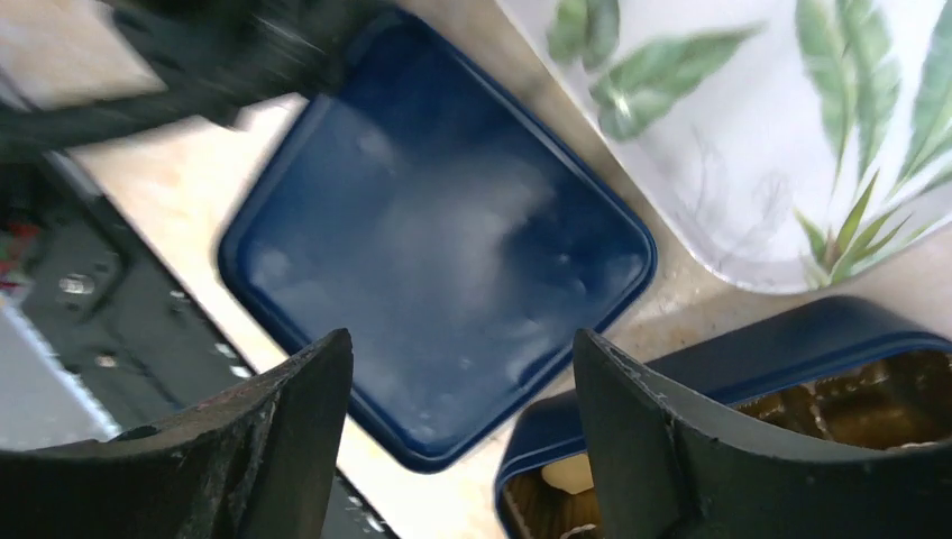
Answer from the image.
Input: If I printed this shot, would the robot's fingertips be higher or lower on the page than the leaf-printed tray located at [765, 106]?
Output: lower
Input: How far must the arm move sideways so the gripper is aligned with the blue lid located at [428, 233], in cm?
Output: left by 2.1cm
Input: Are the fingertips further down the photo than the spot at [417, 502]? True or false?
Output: false
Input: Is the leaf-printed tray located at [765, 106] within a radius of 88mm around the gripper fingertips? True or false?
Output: false
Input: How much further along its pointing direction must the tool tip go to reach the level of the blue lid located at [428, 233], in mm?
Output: 100mm
